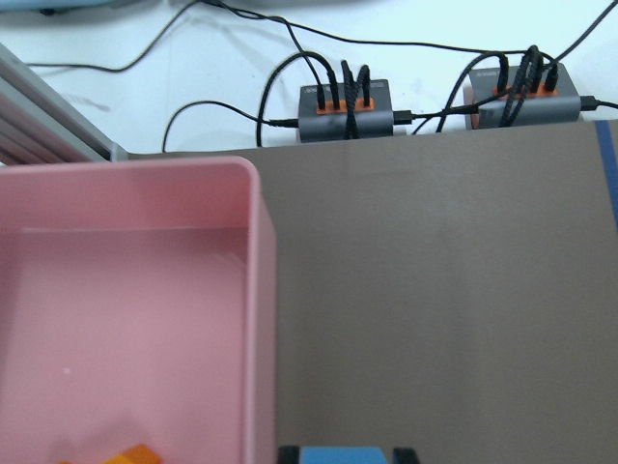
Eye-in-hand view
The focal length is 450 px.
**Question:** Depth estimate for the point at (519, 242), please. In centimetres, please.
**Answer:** I'd say 31.9 centimetres.

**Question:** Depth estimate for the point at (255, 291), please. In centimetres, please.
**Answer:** I'd say 22.6 centimetres.

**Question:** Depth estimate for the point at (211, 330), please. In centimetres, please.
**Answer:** I'd say 32.3 centimetres.

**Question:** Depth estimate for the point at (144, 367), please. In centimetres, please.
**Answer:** I'd say 32.1 centimetres.

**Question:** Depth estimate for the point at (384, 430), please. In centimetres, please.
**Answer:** I'd say 29.4 centimetres.

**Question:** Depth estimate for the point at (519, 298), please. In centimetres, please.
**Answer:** I'd say 30.8 centimetres.

